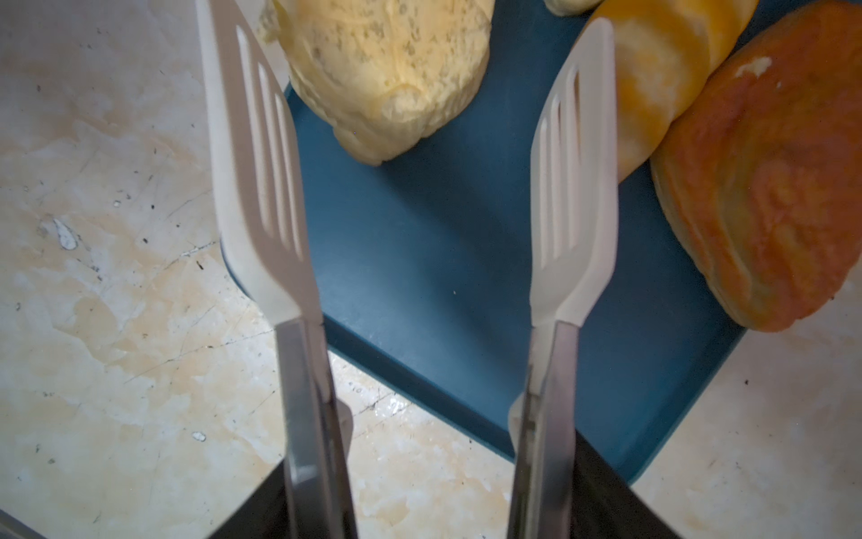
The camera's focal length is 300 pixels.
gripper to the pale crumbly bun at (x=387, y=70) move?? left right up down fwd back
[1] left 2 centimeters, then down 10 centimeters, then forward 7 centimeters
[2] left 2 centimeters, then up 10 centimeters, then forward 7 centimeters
[2] left 2 centimeters, then up 10 centimeters, then forward 7 centimeters
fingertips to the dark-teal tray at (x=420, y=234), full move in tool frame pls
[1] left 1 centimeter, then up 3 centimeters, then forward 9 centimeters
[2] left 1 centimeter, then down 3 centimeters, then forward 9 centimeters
[1] left 1 centimeter, then up 3 centimeters, then forward 9 centimeters
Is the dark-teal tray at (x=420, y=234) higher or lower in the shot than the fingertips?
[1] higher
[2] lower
[1] higher
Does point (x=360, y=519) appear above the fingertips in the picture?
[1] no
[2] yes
[1] no
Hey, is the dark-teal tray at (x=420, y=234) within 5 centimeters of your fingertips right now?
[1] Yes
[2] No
[2] No
